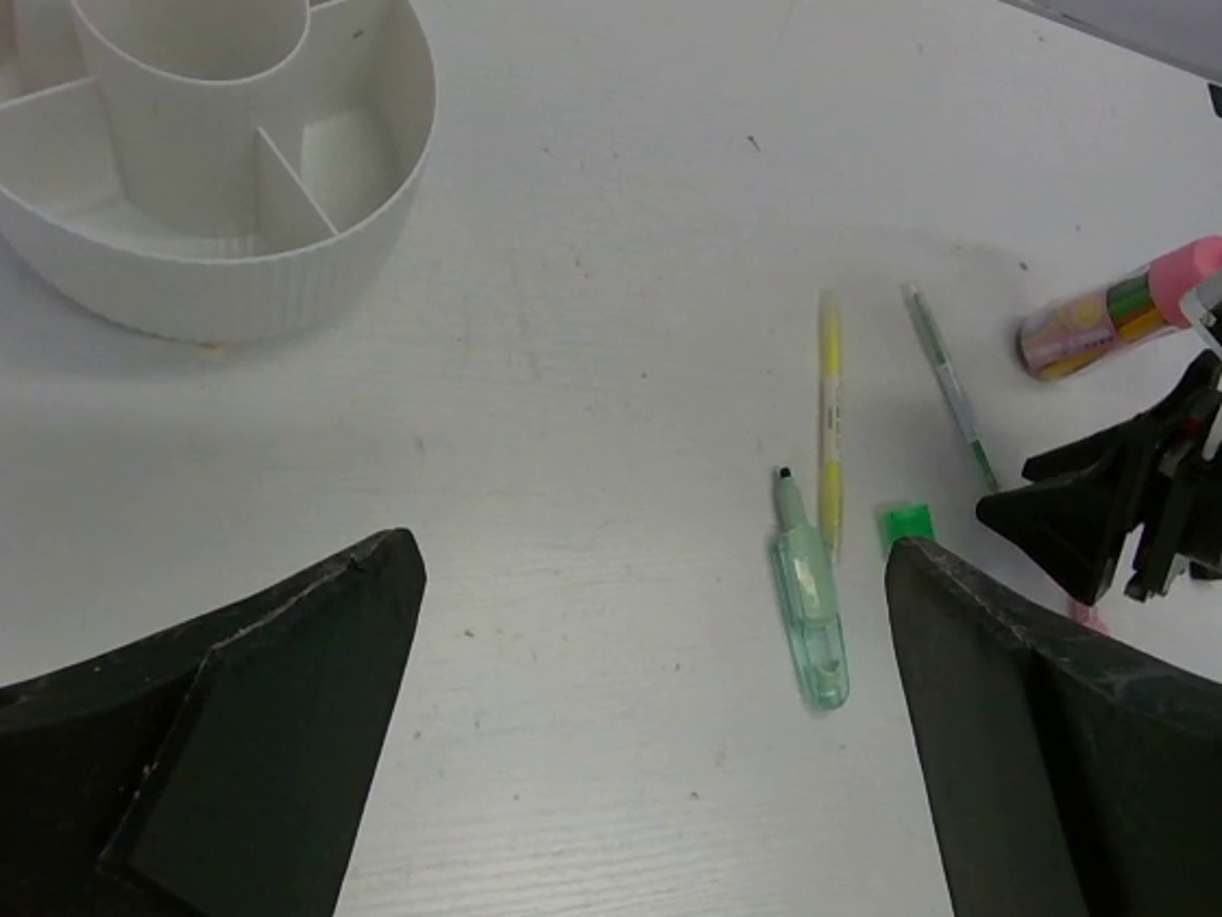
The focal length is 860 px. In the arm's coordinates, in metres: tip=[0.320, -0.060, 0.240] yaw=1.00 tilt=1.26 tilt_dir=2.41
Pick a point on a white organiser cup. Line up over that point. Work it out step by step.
White organiser cup: at (208, 286)
Spot straight below the gripper: (417, 664)
Gap right in the image ≈ -0.089 m
Gap up in the image ≈ 0.103 m
Image right, in the arm's axes = (cos(yaw), sin(yaw)) = (cos(1.00), sin(1.00)) = (0.540, 0.841)
Image up, in the arm's axes = (-sin(yaw), cos(yaw)) = (-0.841, 0.540)
Move = gap right × image right + gap up × image up = -0.089 × (0.540, 0.841) + 0.103 × (-0.841, 0.540) = (-0.135, -0.019) m
Target = tip + move = (0.320, -0.060) + (-0.135, -0.019) = (0.185, -0.079) m
Distance to move = √((-0.135)² + (-0.019)²) = 0.136 m
Lined up before moving (within 0.02 m)? 0.136 ≥ 0.02, so no
